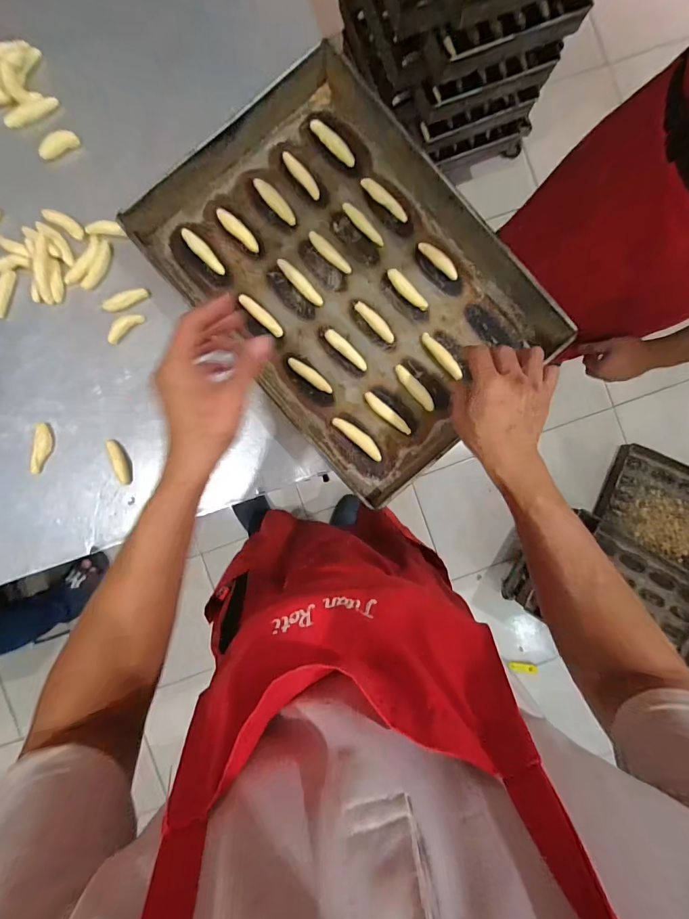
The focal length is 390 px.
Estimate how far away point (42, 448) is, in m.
0.532
